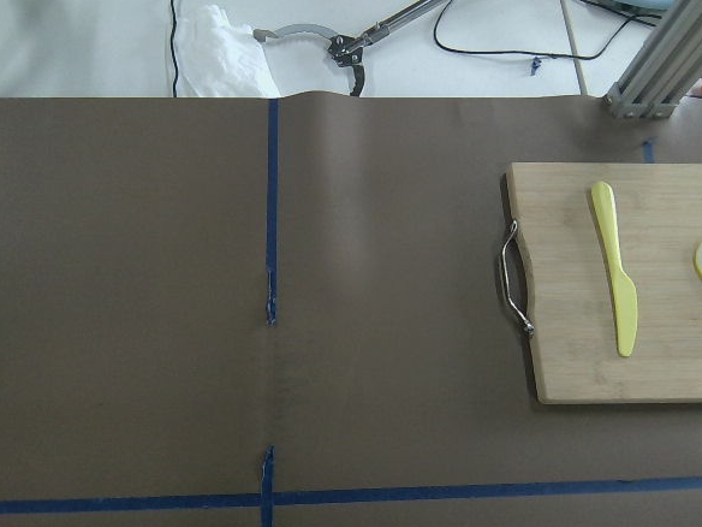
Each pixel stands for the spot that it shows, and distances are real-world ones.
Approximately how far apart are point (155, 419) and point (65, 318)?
0.418ft

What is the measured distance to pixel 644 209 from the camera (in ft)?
1.829

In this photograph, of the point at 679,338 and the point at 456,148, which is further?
the point at 456,148

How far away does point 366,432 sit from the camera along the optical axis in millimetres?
478

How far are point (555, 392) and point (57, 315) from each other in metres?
0.449

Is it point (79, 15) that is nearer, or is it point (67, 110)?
point (67, 110)

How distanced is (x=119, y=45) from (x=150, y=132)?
0.838 feet

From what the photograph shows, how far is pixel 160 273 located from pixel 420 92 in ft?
1.425

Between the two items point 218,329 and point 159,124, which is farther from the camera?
point 159,124

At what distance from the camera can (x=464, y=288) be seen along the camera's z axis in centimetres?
53.2

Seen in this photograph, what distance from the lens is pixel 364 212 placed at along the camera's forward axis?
1.832 feet

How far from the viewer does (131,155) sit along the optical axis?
57.3cm

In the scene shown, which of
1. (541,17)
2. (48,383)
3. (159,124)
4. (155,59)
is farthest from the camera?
(541,17)

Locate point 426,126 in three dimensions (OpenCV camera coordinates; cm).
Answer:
(8.0, -14.6, 60.1)

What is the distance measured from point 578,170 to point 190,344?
1.373 feet

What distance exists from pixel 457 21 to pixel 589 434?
0.600 m

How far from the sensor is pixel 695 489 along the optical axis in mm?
470

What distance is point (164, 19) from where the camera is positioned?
778 millimetres

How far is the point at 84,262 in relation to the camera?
52.7 centimetres

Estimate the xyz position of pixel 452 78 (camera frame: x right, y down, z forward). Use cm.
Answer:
(14.0, -25.4, 77.4)

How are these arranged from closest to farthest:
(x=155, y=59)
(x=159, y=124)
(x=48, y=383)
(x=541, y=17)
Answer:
(x=48, y=383), (x=159, y=124), (x=155, y=59), (x=541, y=17)

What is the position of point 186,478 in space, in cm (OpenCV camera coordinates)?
(-13.5, 17.7, 45.8)

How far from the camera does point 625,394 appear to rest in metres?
0.484
